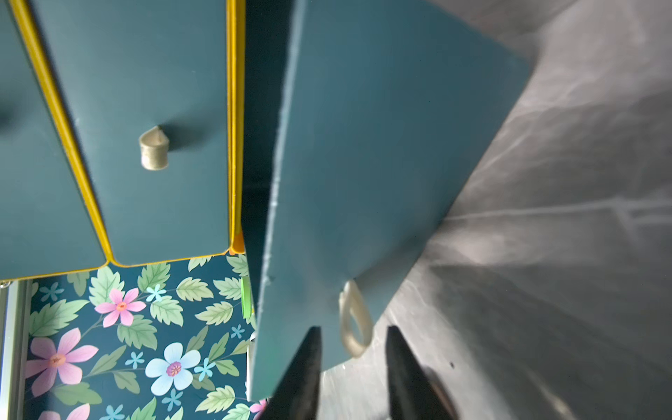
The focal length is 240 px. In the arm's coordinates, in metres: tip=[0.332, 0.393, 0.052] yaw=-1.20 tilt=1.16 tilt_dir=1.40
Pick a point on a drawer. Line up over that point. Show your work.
Drawer: pixel (138, 56)
Spot straight below the gripper: (420, 319)
Offset right in the picture ≈ -0.056 m
Offset up in the picture ≈ 0.116 m
Picture right, in the arm's axes = (cos(yaw), sin(yaw)) = (cos(-1.20), sin(-1.20)) = (0.362, -0.932)
Picture up, in the arm's axes = (-sin(yaw), cos(yaw)) = (0.932, 0.362)
Move = offset right * picture right + offset up * picture up = -0.056 * (0.362, -0.932) + 0.116 * (0.932, 0.362) = (0.088, 0.094) m
Goal = tip + move = (0.332, 0.393) + (0.088, 0.094) = (0.420, 0.487) m
Distance to move = sqrt(0.088^2 + 0.094^2) = 0.129 m
Lined up to begin with (within 0.02 m)? 0.129 >= 0.02, so no
